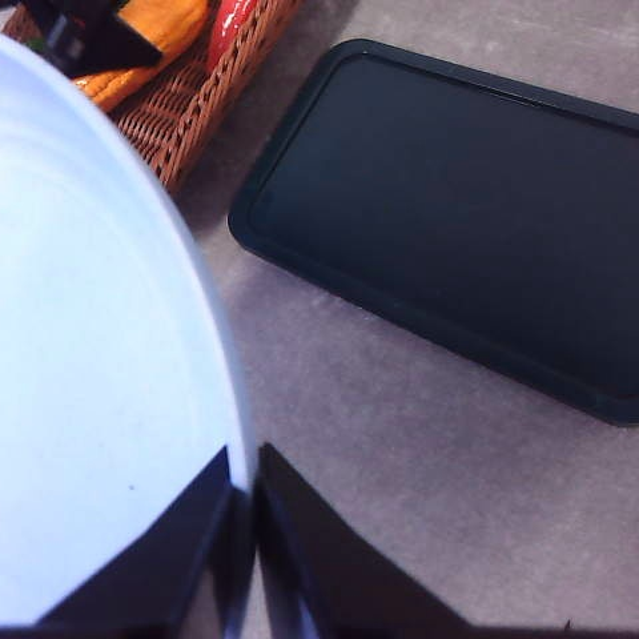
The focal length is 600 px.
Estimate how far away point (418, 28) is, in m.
0.40
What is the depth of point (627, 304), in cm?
30.6
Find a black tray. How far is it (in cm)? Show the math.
Location: (471, 205)
Opposite edges: (433, 339), (548, 90)
Apparent size = √((548 - 433)² + (339 - 90)²) = 274 px
True size ≈ 16.5 cm
Distance from the camera = focal length × true size / apparent size = 600 × 16.5 / 274 = 36.1 cm
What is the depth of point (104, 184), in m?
0.14
